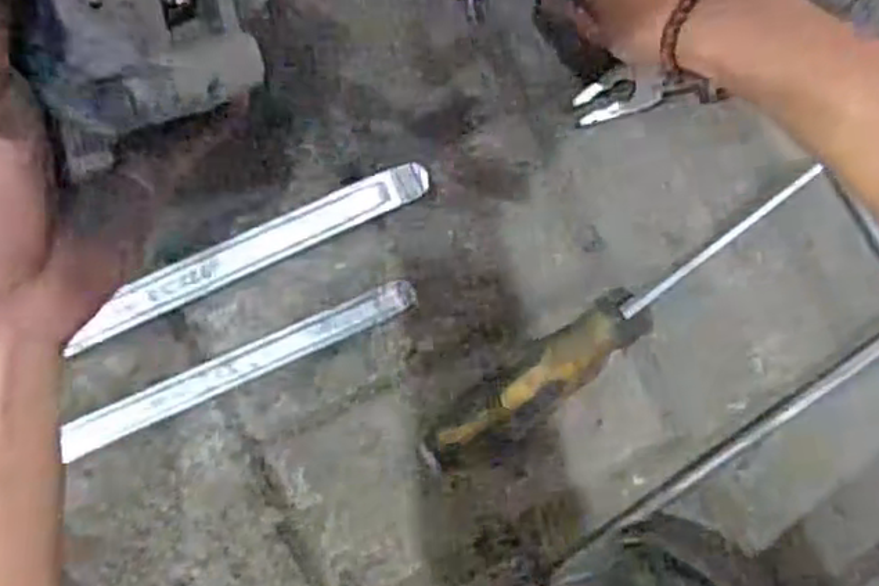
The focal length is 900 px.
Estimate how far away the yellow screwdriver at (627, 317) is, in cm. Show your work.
Opposite edges: (424, 456), (820, 175)
Physical size parallel to the image plane ~ 26.3 cm
Apparent size = sqrt((820 - 424)**2 + (456 - 175)**2) = 486 px
Distance = focal length * physical size / apparent size = 900 * 26.3 / 486 = 48.7 cm
